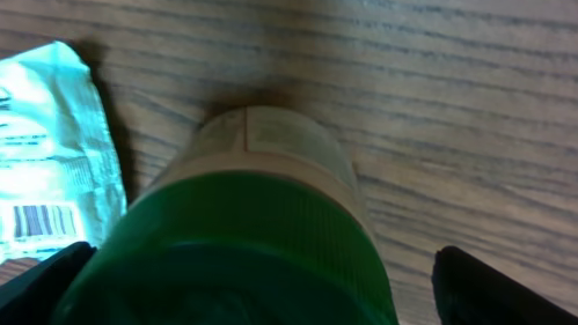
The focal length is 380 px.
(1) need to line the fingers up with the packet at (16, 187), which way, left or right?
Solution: left
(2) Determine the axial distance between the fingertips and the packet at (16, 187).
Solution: approx. 3.4 centimeters
